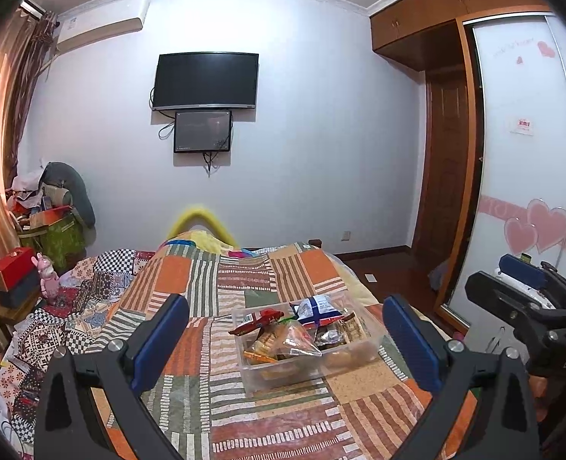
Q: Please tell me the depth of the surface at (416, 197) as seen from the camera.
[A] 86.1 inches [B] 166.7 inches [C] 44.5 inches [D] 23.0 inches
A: A
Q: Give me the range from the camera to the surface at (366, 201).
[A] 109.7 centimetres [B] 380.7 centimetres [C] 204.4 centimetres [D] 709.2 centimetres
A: C
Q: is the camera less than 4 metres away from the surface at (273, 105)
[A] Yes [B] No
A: A
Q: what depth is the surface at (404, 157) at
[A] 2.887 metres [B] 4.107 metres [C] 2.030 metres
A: C
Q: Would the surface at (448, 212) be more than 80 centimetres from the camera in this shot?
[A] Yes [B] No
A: A
